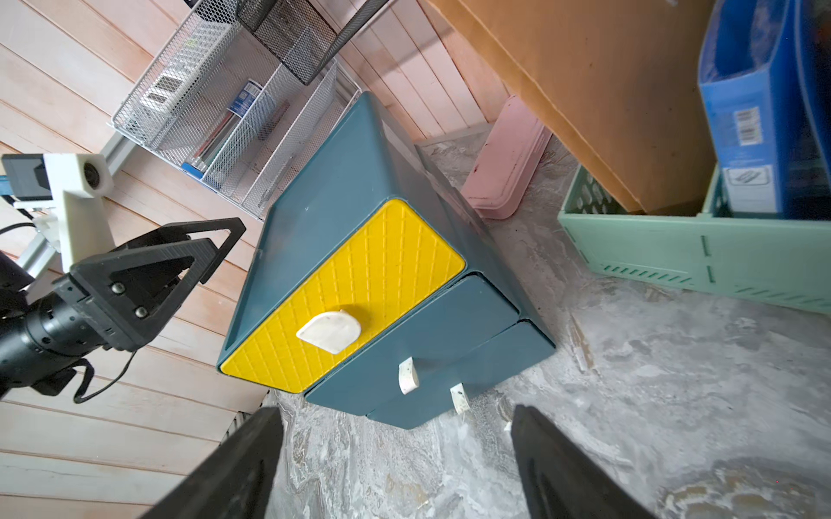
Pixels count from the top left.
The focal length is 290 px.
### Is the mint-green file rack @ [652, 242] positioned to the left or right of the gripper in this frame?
Right.

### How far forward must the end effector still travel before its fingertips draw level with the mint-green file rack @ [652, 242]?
Approximately 0.120 metres.

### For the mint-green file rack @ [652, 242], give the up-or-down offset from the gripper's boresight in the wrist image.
Up by 0.007 metres.

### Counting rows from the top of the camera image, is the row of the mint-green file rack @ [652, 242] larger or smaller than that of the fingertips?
Smaller.

